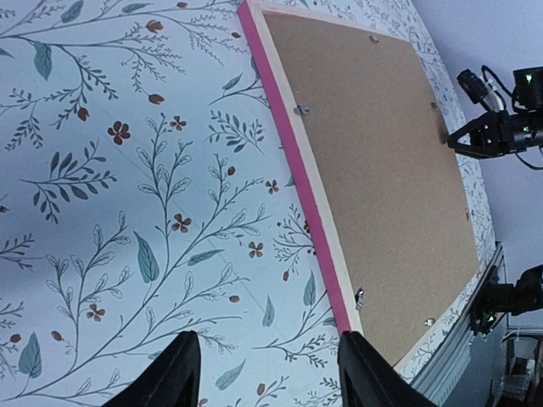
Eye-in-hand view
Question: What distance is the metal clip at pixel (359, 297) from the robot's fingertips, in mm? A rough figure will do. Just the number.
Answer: 192

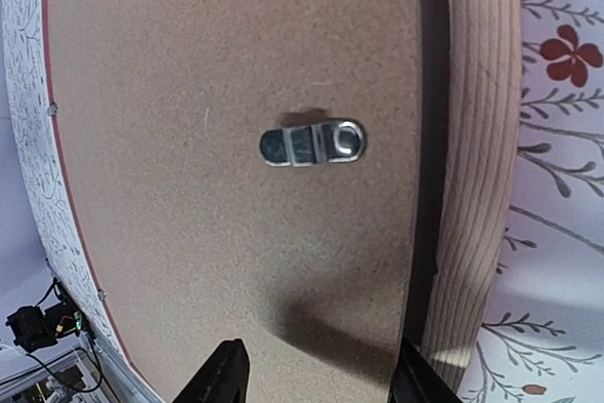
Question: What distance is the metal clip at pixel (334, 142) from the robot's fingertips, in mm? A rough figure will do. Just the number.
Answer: 62

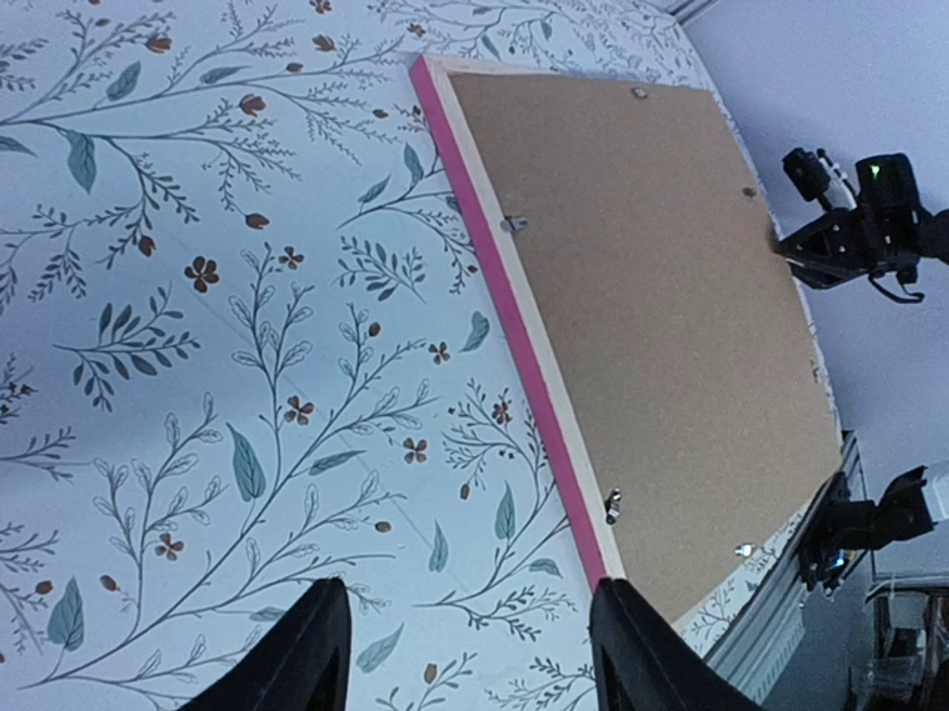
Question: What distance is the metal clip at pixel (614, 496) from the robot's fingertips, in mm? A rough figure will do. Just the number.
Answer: 222

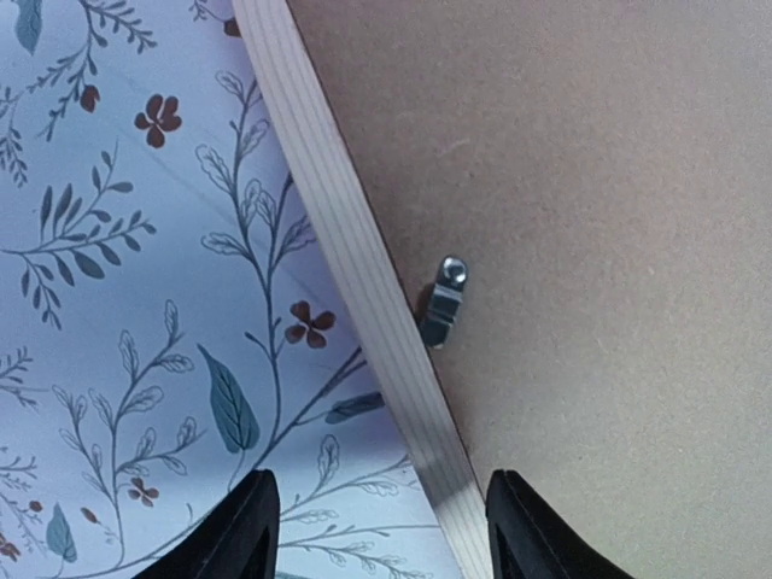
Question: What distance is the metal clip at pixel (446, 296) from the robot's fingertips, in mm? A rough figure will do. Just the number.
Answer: 56

